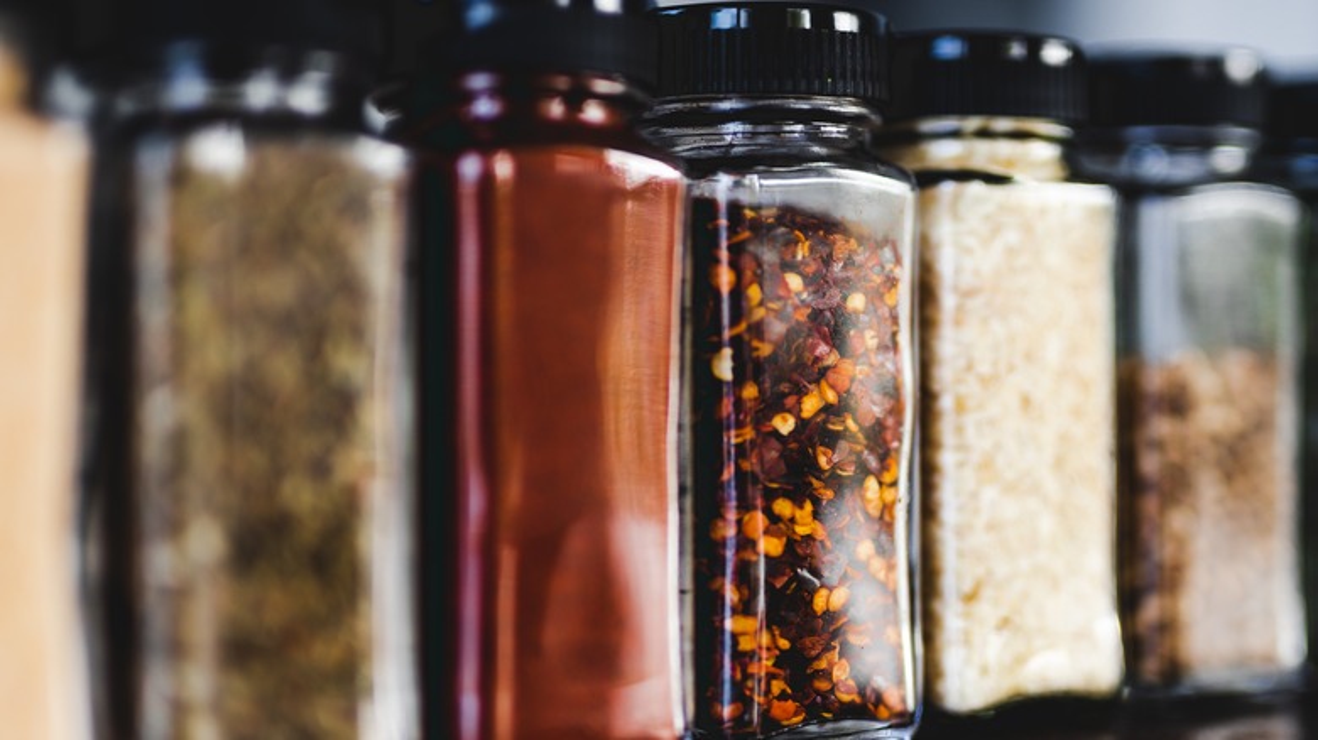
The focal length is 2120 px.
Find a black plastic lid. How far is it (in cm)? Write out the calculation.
Location: (987, 76)
Edge pixels: (893, 71), (1085, 80)
Span in pixels = √((1085 − 893)² + (80 − 71)²) = 192 px
Physical span ≈ 3.8 cm
Depth = focal length × physical span / span in pixels = 2120 × 3.8 / 192 = 42.0 cm
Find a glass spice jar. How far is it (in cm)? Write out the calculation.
Location: (1013, 370)
Edge pixels: (992, 36), (1028, 695)
Span in pixels = √((1028 − 992)² + (695 − 36)²) = 660 px
Physical span ≈ 13.0 cm
Depth = focal length × physical span / span in pixels = 2120 × 13.0 / 660 = 41.8 cm
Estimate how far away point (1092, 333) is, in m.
0.427
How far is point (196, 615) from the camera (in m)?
0.330
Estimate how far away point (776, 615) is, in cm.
38.7
